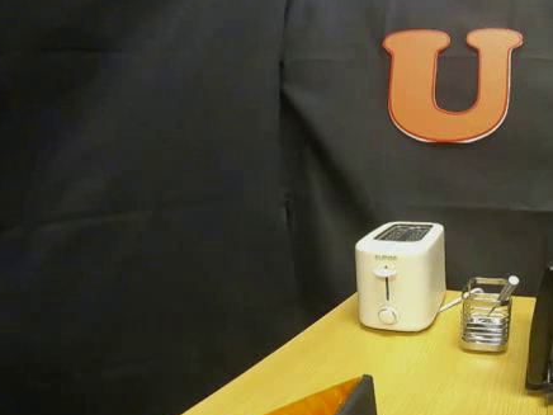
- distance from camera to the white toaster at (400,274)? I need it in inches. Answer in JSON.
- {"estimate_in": 23}
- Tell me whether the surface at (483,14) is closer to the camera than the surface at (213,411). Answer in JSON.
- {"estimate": false}
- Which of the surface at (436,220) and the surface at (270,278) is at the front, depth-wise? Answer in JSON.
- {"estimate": "surface at (436,220)"}
